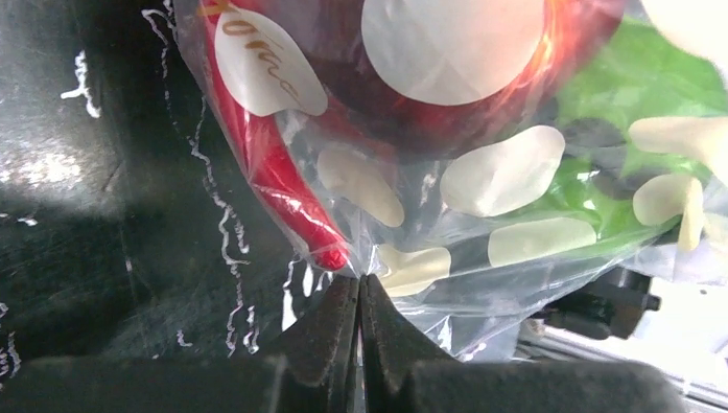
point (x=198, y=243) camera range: 15 cm
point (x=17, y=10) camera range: 10 cm
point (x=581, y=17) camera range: 10 cm
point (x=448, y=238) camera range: 15 cm
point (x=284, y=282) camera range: 20 cm
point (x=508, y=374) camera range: 3 cm
